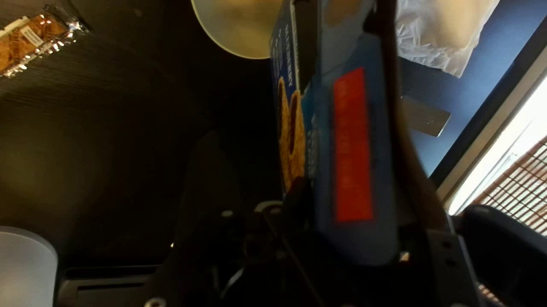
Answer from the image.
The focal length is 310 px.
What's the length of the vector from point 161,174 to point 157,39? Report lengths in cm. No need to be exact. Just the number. 21
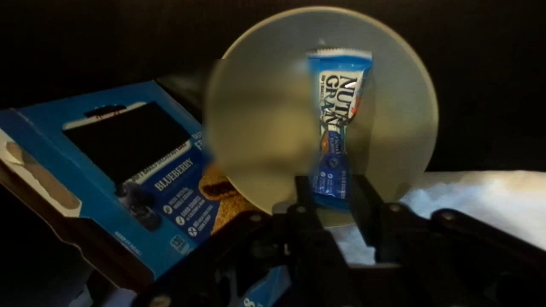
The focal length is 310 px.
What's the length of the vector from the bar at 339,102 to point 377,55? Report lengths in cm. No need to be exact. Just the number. 4
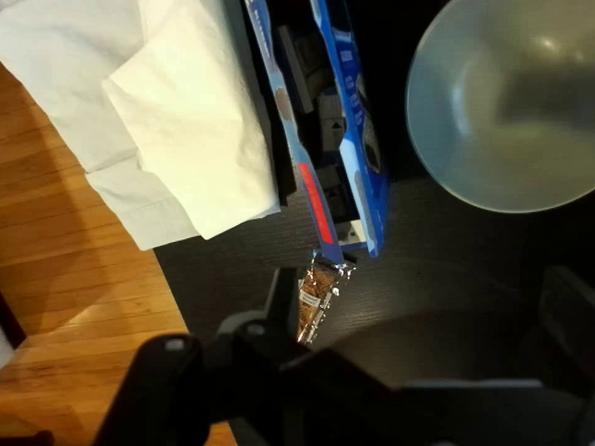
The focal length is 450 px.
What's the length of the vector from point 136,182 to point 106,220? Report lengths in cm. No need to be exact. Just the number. 96
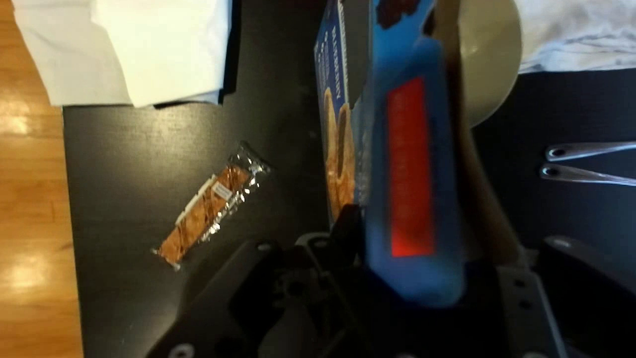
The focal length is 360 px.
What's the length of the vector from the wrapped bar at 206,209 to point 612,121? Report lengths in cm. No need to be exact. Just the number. 49
